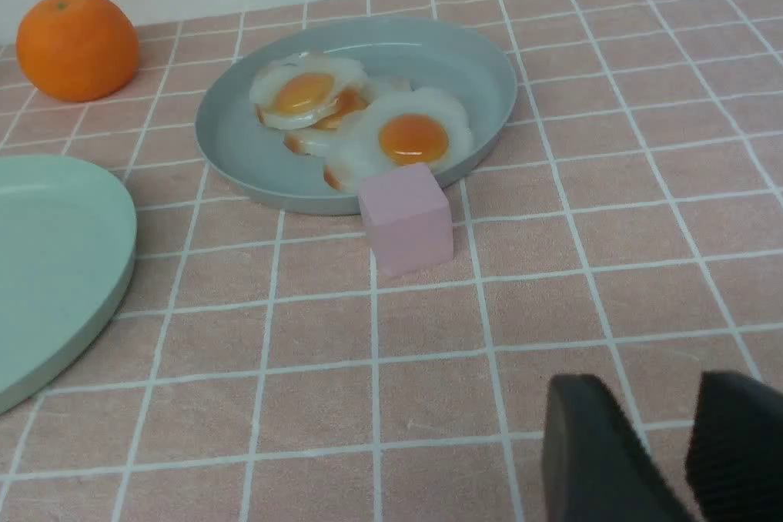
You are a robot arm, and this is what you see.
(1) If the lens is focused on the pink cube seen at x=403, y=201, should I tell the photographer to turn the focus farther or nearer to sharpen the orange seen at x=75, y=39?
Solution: farther
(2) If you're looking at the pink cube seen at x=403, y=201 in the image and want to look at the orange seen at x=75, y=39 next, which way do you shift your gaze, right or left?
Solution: left
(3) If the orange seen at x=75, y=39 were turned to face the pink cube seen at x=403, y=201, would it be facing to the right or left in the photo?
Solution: right
